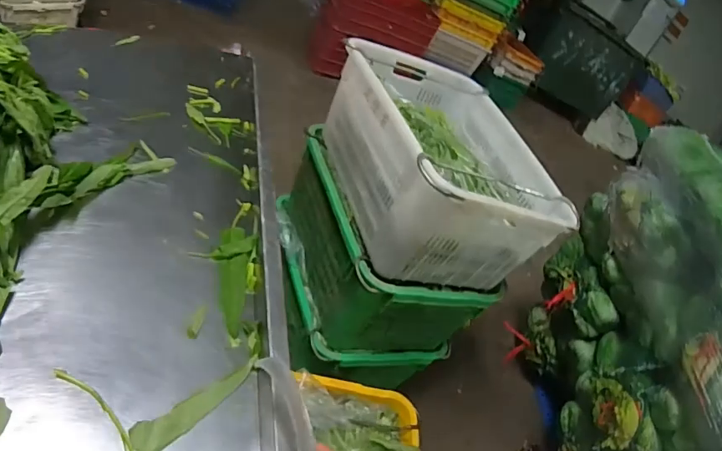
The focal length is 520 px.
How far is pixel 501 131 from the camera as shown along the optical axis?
1270mm

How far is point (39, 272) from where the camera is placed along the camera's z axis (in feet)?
1.641

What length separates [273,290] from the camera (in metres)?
0.580

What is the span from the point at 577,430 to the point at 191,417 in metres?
1.381

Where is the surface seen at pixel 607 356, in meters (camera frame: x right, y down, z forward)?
(0.748, 0.347, 1.386)

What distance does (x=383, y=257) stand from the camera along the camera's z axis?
1070mm

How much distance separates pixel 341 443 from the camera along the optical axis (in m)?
1.058

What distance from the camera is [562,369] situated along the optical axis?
5.391ft

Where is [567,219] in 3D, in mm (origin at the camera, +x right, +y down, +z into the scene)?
(447, -31, 1058)

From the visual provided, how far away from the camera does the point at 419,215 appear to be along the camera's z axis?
3.289 ft

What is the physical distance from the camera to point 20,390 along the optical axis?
1.281 ft

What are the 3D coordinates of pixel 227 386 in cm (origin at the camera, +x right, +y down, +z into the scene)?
(-13.6, 16.3, 49.8)

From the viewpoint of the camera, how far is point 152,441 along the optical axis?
1.365 feet
